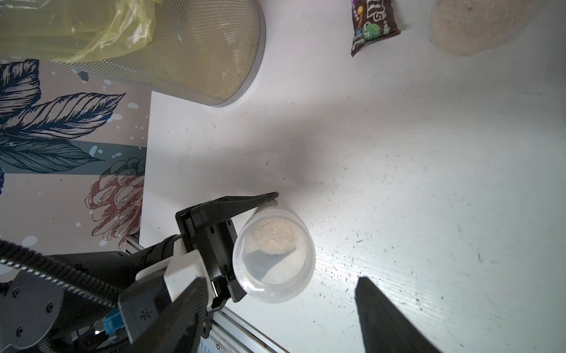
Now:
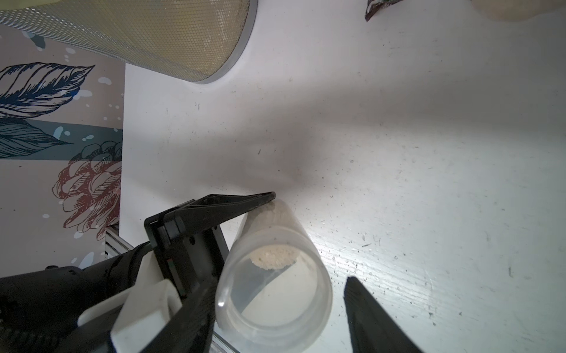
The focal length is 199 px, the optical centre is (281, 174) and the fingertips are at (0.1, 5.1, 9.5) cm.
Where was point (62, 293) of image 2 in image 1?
[116, 268]
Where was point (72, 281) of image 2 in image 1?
[121, 261]
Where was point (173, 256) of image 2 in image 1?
[197, 242]
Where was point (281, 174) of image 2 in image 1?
[286, 181]
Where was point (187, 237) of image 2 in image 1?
[208, 226]
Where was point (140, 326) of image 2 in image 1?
[182, 273]
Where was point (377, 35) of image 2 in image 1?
[361, 67]
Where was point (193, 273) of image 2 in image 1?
[212, 256]
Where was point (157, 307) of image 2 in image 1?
[193, 262]
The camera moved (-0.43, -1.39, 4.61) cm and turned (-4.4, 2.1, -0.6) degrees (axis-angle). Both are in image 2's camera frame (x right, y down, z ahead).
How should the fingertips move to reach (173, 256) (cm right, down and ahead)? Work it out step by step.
Same point in image 1: (197, 242)
Lens distortion: small
Corrected for the turn = (197, 242) rotated by (4.4, -2.1, 0.6) degrees = (190, 225)
Disparity in y = 225 - 256 = -31 px
Pixels from centre = 225 - 174 = 51 px
Depth = (focal length * move down - pixels from centre * move ahead) / disparity = (199 * (-1.39) - 51 * 4.61) / (-31) = (-276.61 - 235.11) / (-31) = -511.72 / (-31) = 16.5 cm
Right of the camera ~ -9.0 cm
Down from the camera ~ 6.4 cm
Offset = (right, down, depth) - fingertips = (-9.0, 6.4, 16.5) - (0.1, 5.1, 9.5) = (-9.1, 1.3, 7.0) cm
Would the fingertips close on that exact spot? no
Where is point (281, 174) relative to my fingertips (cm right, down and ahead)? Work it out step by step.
Same point in image 1: (286, 181)
Lens distortion: small
Corrected for the turn = (286, 181) rotated by (4.4, -2.1, 0.6) degrees = (279, 166)
Disparity in y = 166 - 174 = -8 px, too small to triangulate
Depth ~ 29.1 cm
Right of the camera = (x - centre x) * depth / focal length = (281 - 281) * 29.1 / 199 = 0.0 cm
Down from the camera = (y - centre y) * depth / focal length = (174 - 174) * 29.1 / 199 = 0.0 cm
Offset = (right, down, depth) - fingertips = (0.0, 0.0, 29.1) - (0.1, 5.1, 9.5) = (-0.1, -5.1, 19.6) cm
Would the fingertips close on that exact spot? no
